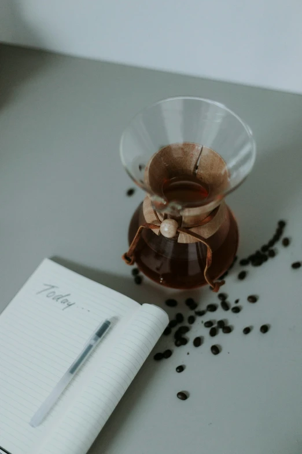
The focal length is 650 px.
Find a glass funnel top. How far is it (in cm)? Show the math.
Pixel: (187, 151)
Opposite edges: (120, 151), (254, 152)
Size in the image = sqrt((254 - 120)^2 + (152 - 151)^2) = 134 px
Real size: about 12.6 cm
Distance from the camera = focal length * real size / size in the image = 650 * 12.6 / 134 = 61.1 cm
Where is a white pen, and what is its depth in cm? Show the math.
Pixel: (69, 374)
Opposite edges: (32, 425), (108, 320)
Size in the image = sqrt((108 - 32)^2 + (425 - 320)^2) = 130 px
Real size: about 12.1 cm
Distance from the camera = focal length * real size / size in the image = 650 * 12.1 / 130 = 60.5 cm
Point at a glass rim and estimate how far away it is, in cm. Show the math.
Pixel: (196, 99)
Opposite edges: (120, 151), (254, 143)
Size in the image = sqrt((254 - 120)^2 + (151 - 143)^2) = 134 px
Real size: about 12.1 cm
Distance from the camera = focal length * real size / size in the image = 650 * 12.1 / 134 = 58.7 cm
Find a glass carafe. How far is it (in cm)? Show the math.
Pixel: (185, 189)
Opposite edges: (180, 288), (190, 98)
Size in the image = sqrt((190 - 180)^2 + (288 - 98)^2) = 190 px
Real size: about 17.9 cm
Distance from the camera = focal length * real size / size in the image = 650 * 17.9 / 190 = 61.2 cm
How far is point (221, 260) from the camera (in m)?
0.66
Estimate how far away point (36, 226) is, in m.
0.71
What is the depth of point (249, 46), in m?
0.74
